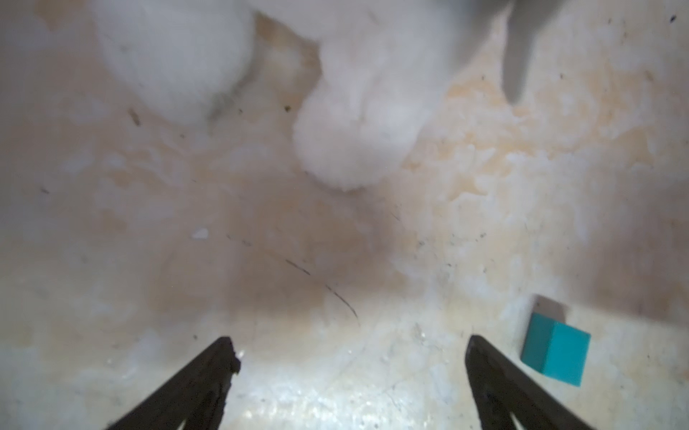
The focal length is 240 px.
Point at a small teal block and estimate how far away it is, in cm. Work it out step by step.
Pixel: (556, 345)
Endpoints: (547, 375), (564, 324)
Size in the image = √((564 - 547)² + (375 - 324)²) = 54 px
True size ≈ 2.9 cm
Depth = focal length × true size / size in the image = 240 × 2.9 / 54 = 12.9 cm
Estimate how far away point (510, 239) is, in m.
0.15
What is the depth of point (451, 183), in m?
0.14
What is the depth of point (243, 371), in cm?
11.6
